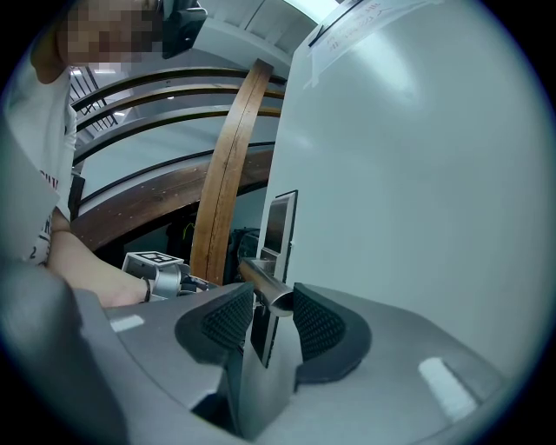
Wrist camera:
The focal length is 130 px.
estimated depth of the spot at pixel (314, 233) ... 161 mm
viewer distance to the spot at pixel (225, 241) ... 564 mm
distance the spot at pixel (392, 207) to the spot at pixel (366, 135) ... 85 mm
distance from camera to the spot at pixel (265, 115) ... 756 mm
